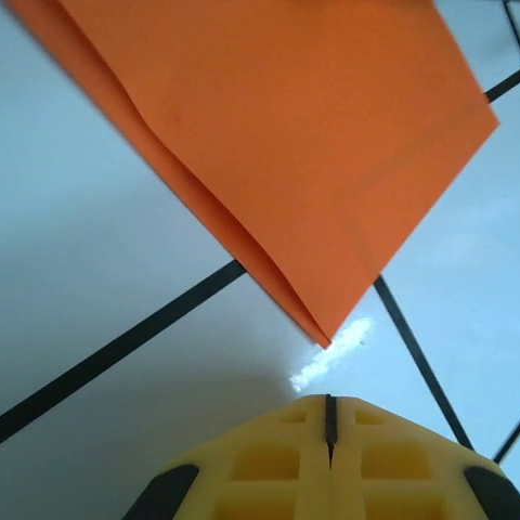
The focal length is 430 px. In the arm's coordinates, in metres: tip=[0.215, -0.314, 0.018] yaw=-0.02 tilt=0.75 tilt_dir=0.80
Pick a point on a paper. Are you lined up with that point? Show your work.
Paper: pixel (307, 142)
Spot straight below the gripper: (306, 406)
Error right in the picture ≈ 0.000 m
Error up in the picture ≈ 0.064 m
Picture right, in the arm's axes = (cos(yaw), sin(yaw)) = (cos(-0.02), sin(-0.02)) = (1.000, -0.020)
Picture up, in the arm's axes = (-sin(yaw), cos(yaw)) = (0.020, 1.000)
Move = error right × picture right + error up × picture up = 0.000 × (1.000, -0.020) + 0.064 × (0.020, 1.000) = (0.001, 0.064) m
New position = tip + move = (0.215, -0.314) + (0.001, 0.064) = (0.216, -0.250) m
Distance to move = √(0.001² + 0.064²) = 0.064 m
Lined up (within 0.02 m)? 0.064 ≥ 0.02, so no
